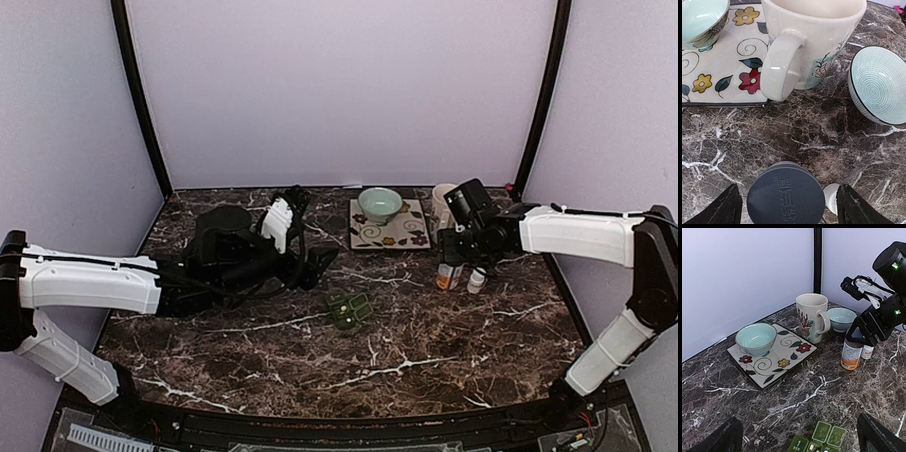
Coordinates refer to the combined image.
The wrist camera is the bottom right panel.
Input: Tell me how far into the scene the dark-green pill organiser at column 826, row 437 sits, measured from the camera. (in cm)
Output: 25.5 cm
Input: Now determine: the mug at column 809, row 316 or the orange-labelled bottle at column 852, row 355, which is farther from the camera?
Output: the mug
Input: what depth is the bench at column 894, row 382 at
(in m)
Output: 0.363 m
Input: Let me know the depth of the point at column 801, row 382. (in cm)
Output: 39.2 cm
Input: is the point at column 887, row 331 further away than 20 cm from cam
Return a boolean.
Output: true
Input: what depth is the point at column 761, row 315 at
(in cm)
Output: 67.3 cm
